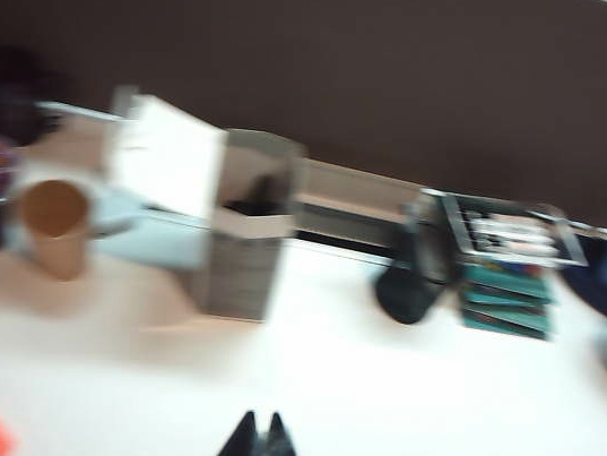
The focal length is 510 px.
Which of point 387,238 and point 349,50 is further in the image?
point 387,238

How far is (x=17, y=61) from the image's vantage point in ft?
2.070

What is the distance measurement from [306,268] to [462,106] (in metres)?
0.289

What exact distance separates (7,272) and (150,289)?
5.82 inches

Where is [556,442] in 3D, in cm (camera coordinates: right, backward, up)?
(28.9, -58.5, -24.5)

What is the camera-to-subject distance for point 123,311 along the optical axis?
1.836ft

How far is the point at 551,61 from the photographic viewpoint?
0.600 metres

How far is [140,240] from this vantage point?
0.622 meters

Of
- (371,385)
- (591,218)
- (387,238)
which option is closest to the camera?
(371,385)

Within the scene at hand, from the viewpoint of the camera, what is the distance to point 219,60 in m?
0.632

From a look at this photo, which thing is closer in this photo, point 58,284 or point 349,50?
point 58,284

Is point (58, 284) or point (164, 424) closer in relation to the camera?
point (164, 424)

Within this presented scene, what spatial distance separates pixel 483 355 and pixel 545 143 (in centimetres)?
29.8

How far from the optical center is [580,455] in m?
0.582

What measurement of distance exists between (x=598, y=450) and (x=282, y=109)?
22.16 inches

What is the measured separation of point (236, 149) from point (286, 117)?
0.183 m

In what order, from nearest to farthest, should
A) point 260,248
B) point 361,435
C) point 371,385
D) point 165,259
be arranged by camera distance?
point 260,248
point 361,435
point 371,385
point 165,259

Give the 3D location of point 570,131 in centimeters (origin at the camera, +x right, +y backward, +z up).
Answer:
(35.3, -67.6, 12.7)

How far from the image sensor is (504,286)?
66.7 cm

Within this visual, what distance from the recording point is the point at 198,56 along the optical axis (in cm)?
63.0

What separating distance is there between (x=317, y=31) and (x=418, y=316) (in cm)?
36.3

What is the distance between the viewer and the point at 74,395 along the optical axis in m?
0.495

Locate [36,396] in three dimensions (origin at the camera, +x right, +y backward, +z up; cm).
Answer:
(-24.9, -48.7, -15.8)
